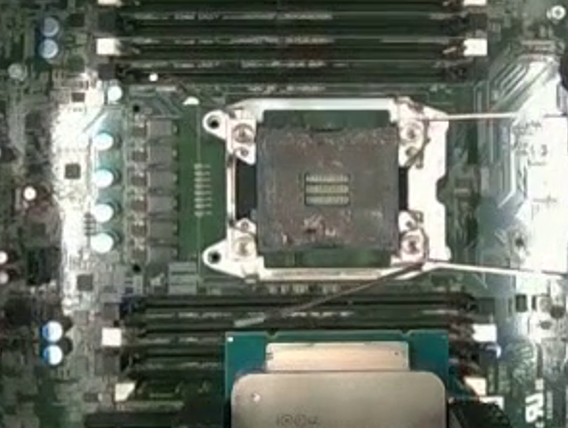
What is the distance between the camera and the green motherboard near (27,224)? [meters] About 0.320 meters from the camera.
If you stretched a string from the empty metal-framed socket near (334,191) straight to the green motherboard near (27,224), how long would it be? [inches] Roughly 5.0 inches.
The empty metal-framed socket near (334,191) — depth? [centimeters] Its depth is about 31.9 centimeters.
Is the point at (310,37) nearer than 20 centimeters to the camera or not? Nope.
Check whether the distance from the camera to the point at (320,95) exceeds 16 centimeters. Yep.
